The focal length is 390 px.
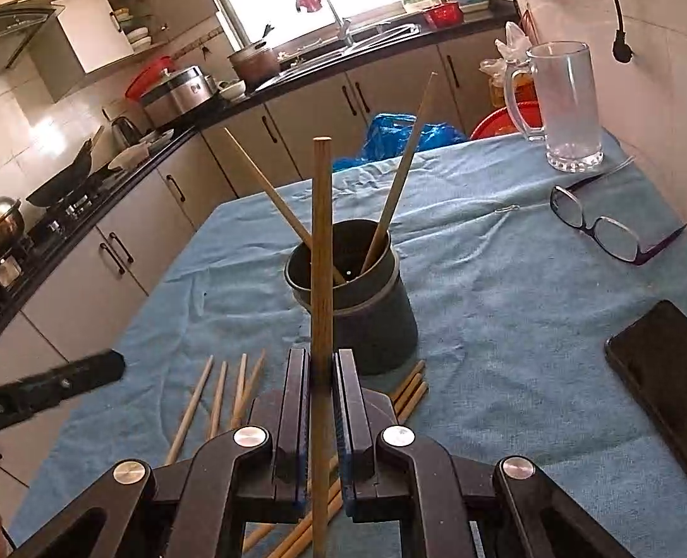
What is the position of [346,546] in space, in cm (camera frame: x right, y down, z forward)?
(0.5, 17.0, 20.4)

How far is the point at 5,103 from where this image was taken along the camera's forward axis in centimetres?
107.2

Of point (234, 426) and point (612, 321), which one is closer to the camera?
point (612, 321)

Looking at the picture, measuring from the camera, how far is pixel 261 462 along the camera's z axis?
0.253 ft

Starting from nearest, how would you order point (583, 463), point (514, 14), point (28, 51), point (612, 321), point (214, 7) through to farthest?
1. point (583, 463)
2. point (612, 321)
3. point (514, 14)
4. point (28, 51)
5. point (214, 7)

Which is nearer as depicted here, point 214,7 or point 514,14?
point 514,14

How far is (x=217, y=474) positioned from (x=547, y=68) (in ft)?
1.545

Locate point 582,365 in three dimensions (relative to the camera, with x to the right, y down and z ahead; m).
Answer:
(0.174, 0.064, 0.239)

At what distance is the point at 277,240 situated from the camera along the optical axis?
0.537 m

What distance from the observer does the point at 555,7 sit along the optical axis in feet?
2.236

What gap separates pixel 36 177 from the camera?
1.253 meters

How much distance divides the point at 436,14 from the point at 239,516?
5.216ft

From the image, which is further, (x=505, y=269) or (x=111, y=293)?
(x=111, y=293)

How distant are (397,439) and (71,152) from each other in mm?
1979

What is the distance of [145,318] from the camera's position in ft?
1.661

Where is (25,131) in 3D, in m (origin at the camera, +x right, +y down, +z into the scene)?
(-1.393, -0.637, 1.190)

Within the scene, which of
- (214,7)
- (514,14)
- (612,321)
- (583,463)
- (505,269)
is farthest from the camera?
(214,7)

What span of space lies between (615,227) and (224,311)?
0.442 metres

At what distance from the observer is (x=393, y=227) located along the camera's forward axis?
0.455 m

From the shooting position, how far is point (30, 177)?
4.024 feet

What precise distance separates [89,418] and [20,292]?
70.8 cm

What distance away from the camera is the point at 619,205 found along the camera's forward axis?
1.091 feet

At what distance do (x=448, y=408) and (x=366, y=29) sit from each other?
6.012ft
